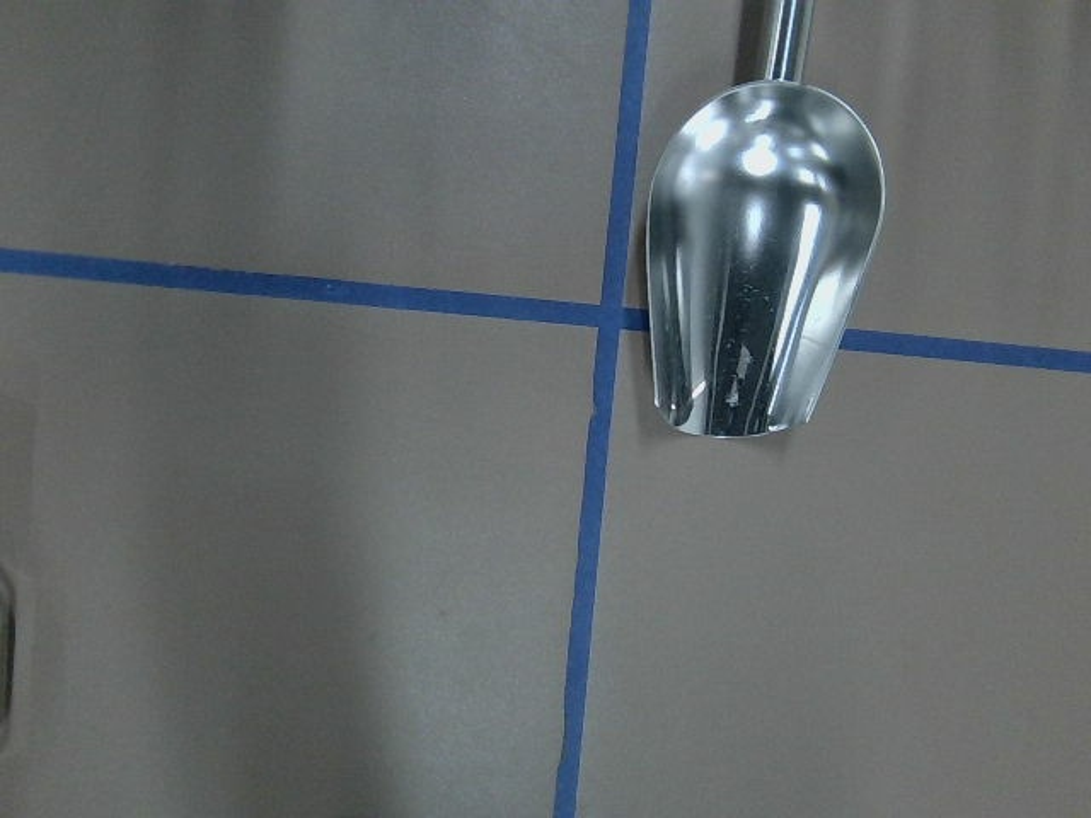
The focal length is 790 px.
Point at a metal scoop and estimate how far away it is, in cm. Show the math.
Pixel: (759, 282)
Edges: (646, 218), (882, 218)
Apparent span = 882 - 646 = 236 px
Actual span ≈ 9.5 cm
Depth = focal length * actual span / apparent span = 790 * 9.5 / 236 = 31.8 cm
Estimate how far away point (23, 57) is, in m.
0.32
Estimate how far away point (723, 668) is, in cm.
36.7
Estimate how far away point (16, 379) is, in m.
0.33
